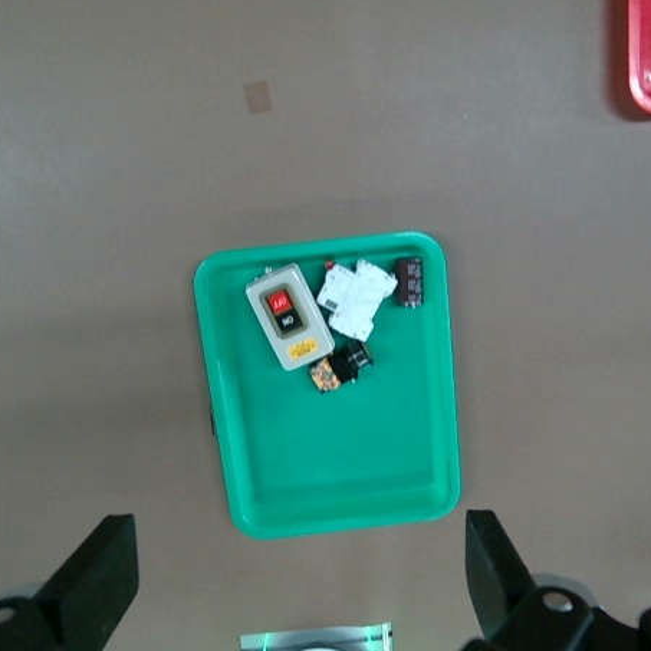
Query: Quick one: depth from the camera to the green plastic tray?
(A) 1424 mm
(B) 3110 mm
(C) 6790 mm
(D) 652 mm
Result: (D) 652 mm
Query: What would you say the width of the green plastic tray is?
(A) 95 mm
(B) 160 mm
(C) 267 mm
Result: (C) 267 mm
